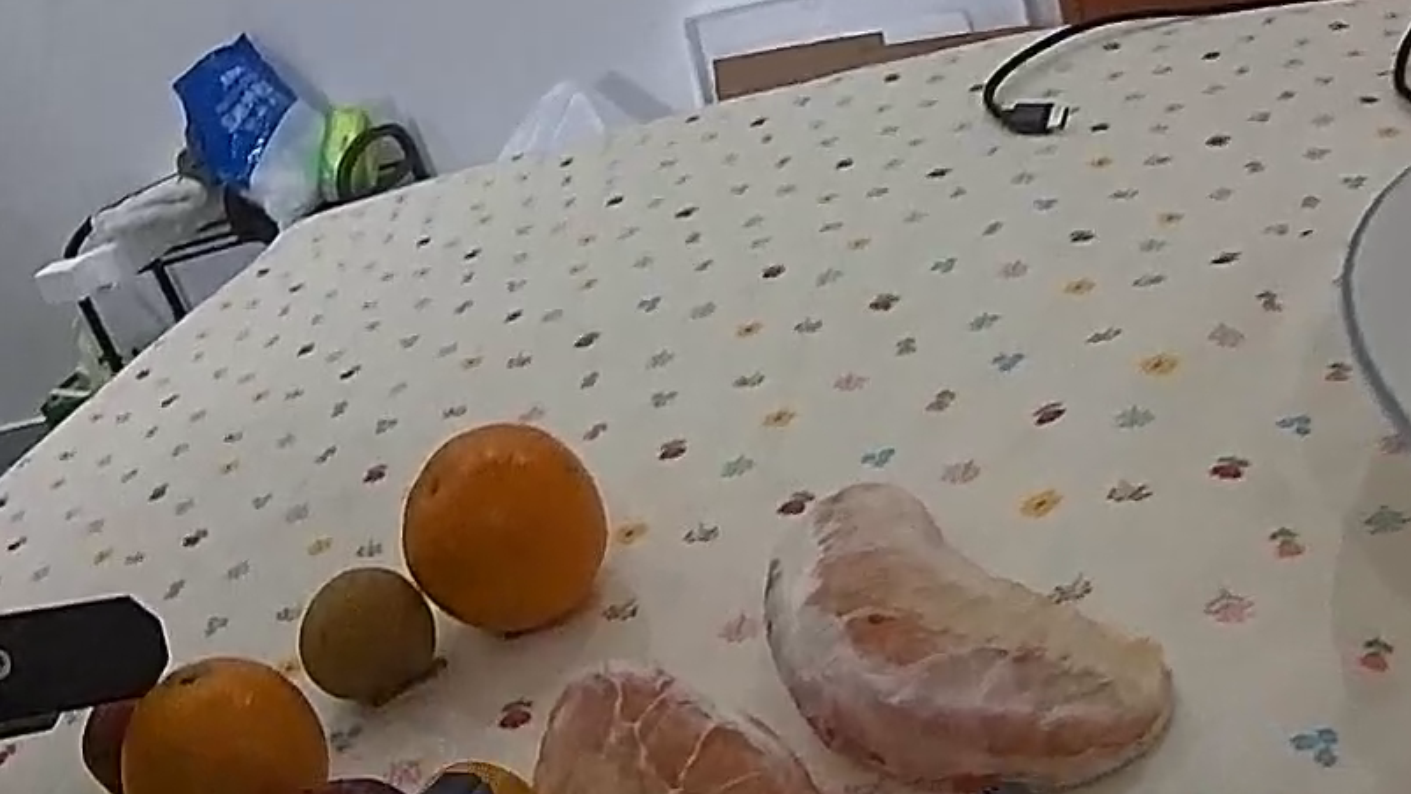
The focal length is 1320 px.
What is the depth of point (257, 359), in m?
0.450
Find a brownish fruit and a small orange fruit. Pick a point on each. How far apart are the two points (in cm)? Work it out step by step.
Brownish fruit: pixel (364, 633), depth ≈ 24.5 cm
Small orange fruit: pixel (501, 529), depth ≈ 24.2 cm
Gap in the image plane ≈ 3.4 cm
Depth gap = 24.5 - 24.2 = 0.3 cm
Straight-line distance = sqrt(gap in the image plane^2 + depth gap^2) = sqrt(3.4^2 + 0.3^2) = 3.4 cm
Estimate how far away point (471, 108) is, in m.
1.858
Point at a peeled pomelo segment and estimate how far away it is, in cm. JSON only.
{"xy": [940, 673], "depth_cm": 18.6}
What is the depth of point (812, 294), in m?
0.348
